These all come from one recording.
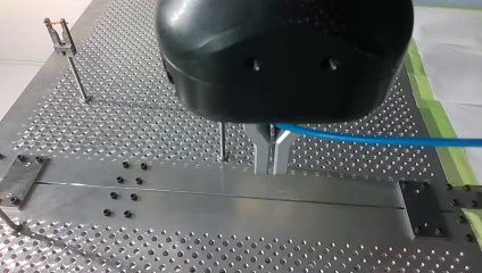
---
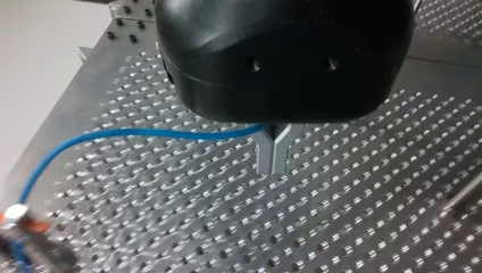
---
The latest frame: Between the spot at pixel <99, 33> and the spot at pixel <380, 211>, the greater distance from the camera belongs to the spot at pixel <99, 33>.
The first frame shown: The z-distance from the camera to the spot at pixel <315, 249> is 48.5 centimetres.
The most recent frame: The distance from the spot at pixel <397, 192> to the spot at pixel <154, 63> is 31.2 centimetres.
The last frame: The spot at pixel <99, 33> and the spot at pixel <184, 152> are 26.9 centimetres apart.
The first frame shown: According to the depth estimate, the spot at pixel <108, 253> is 47.4 centimetres from the camera.
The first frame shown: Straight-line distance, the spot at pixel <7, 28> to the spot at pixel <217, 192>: 172.4 centimetres.
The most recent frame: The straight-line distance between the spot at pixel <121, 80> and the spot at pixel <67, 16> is 19.8 centimetres.
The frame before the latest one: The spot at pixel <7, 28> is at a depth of 169.0 centimetres.
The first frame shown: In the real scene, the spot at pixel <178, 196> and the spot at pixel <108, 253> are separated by 12.4 centimetres, point to point.
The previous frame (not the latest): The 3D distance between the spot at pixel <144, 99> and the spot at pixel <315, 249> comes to 42.9 centimetres.
